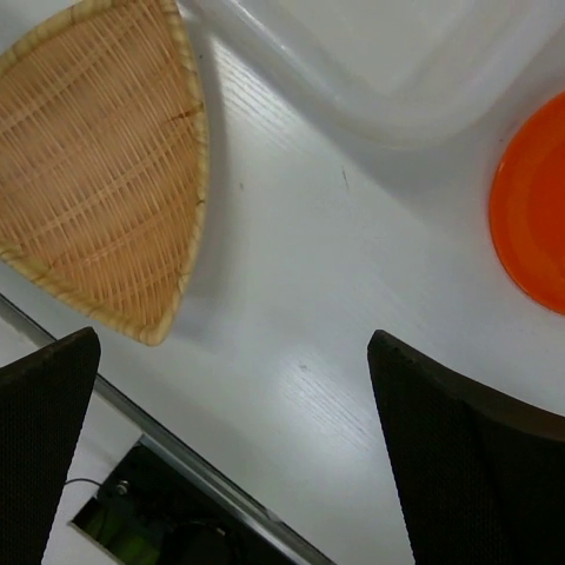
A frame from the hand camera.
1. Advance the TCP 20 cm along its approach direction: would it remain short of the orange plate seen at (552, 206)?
Nope.
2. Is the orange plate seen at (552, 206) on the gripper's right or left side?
Right.
